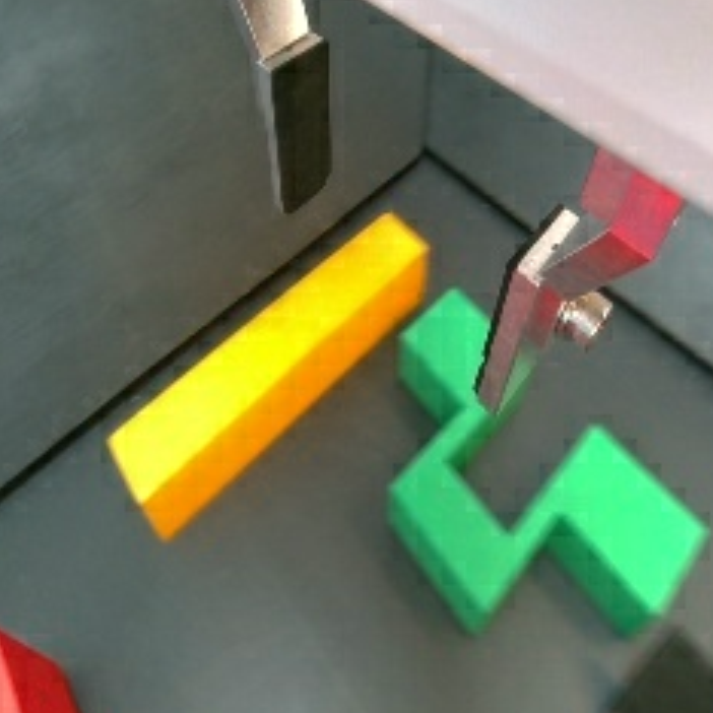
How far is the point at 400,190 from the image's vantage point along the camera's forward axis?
15.43 inches

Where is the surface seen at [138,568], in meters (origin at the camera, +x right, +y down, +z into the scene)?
(-0.115, 0.084, 0.249)

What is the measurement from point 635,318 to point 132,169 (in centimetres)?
33.5

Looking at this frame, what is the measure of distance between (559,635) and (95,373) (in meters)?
0.28

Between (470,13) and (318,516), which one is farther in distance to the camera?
(318,516)

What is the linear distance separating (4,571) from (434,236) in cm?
31.2

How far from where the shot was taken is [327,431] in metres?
0.29

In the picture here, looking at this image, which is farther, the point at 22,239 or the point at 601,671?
the point at 22,239

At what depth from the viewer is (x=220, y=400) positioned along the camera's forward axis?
25.3cm

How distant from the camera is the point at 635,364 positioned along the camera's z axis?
0.30m

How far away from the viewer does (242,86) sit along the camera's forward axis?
324 millimetres

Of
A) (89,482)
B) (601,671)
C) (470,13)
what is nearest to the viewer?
(470,13)

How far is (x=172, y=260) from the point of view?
12.04 inches

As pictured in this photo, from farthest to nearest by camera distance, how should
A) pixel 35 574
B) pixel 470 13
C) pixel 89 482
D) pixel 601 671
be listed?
pixel 89 482 → pixel 35 574 → pixel 601 671 → pixel 470 13

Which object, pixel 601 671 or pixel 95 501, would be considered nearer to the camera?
pixel 601 671

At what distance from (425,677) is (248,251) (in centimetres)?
22.7

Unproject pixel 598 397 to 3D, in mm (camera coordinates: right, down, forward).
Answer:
(150, 19, 292)

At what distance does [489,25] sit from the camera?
67 mm

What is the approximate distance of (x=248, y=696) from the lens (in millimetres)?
218

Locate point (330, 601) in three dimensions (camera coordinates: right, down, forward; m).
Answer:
(-0.013, 0.093, 0.238)

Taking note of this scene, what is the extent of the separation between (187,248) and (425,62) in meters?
0.23

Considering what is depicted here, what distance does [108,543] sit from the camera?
0.26 m

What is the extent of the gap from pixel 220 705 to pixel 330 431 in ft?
0.40
